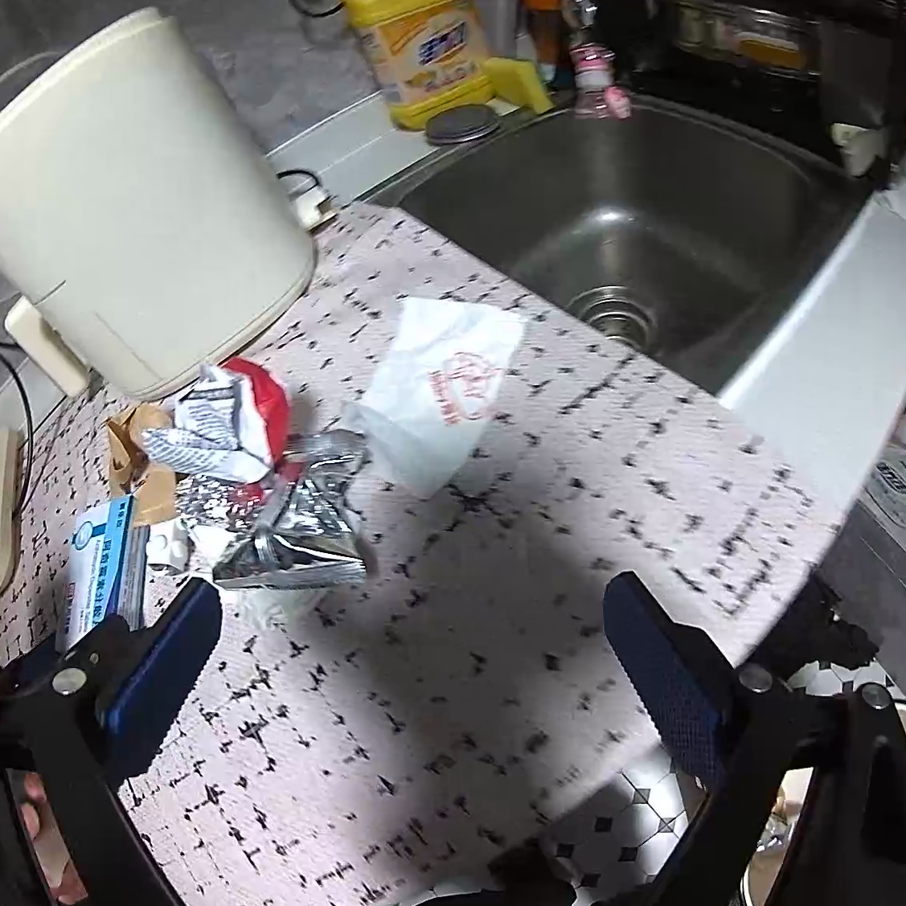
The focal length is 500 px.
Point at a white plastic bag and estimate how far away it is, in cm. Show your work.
Location: (442, 392)
Edges: (386, 479), (473, 303)
Apparent size = sqrt((473 - 386)^2 + (479 - 303)^2) = 196 px
Physical size ≈ 10.9 cm
Depth = focal length * physical size / apparent size = 500 * 10.9 / 196 = 27.8 cm
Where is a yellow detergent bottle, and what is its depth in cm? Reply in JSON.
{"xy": [418, 39], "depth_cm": 38.8}
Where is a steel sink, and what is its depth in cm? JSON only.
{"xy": [642, 225], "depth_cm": 48.2}
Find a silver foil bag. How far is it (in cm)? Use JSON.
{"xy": [305, 521], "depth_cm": 22.1}
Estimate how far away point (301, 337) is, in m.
0.337
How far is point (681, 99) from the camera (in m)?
0.360
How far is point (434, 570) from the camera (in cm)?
21.8
